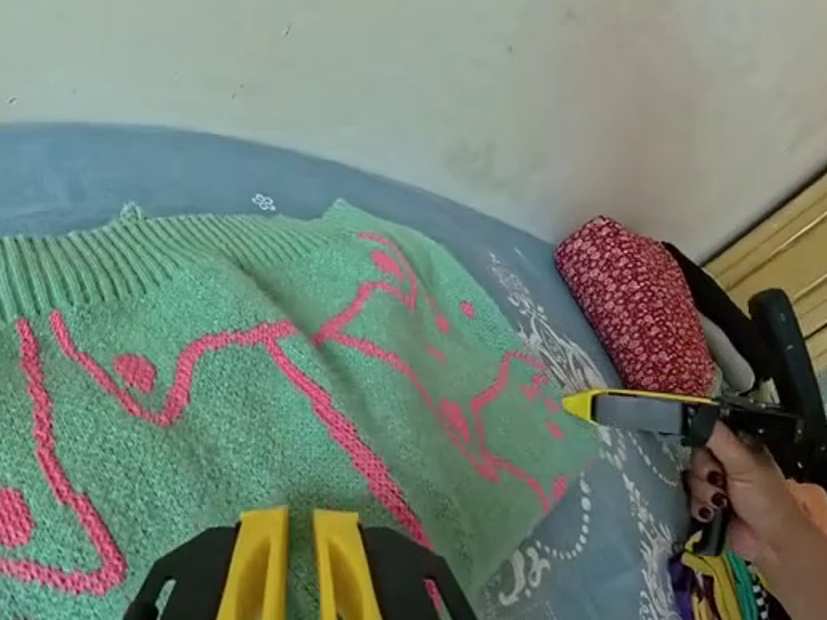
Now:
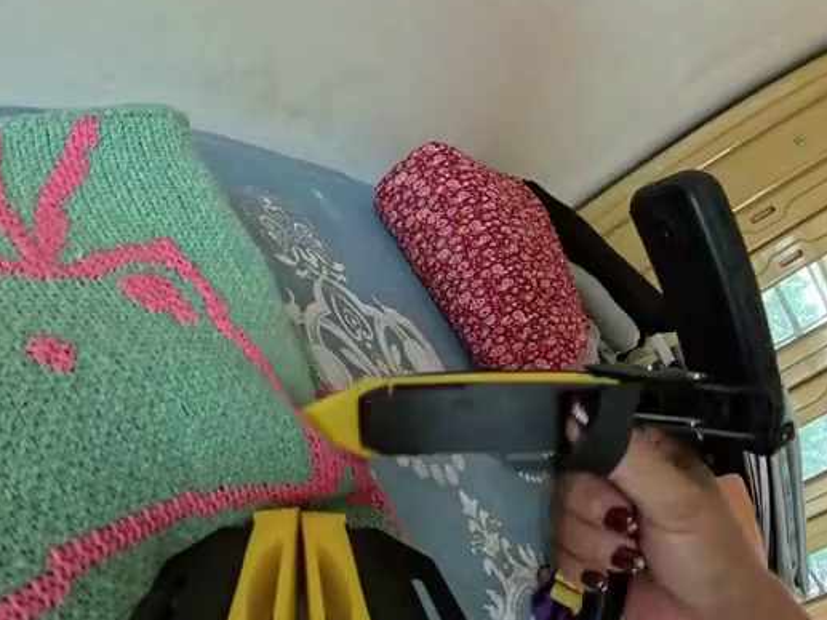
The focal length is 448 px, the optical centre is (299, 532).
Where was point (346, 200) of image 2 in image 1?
[536, 257]
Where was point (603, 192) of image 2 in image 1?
[730, 246]
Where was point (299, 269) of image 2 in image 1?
[521, 308]
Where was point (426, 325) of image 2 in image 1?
[595, 357]
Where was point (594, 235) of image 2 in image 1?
[719, 292]
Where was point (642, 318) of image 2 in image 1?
[756, 365]
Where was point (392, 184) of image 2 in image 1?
[571, 247]
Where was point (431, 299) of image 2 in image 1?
[597, 338]
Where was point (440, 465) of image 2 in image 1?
[612, 453]
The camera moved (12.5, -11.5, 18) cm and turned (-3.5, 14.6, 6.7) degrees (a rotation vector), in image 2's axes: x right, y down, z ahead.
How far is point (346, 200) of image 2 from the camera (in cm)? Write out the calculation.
Same point in image 1: (536, 257)
Lens distortion: too large to triangulate
Estimated depth ≈ 52.4 cm
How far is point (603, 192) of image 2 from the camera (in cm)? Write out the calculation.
Same point in image 1: (730, 246)
Lens distortion: too large to triangulate
Estimated depth ≈ 90.4 cm
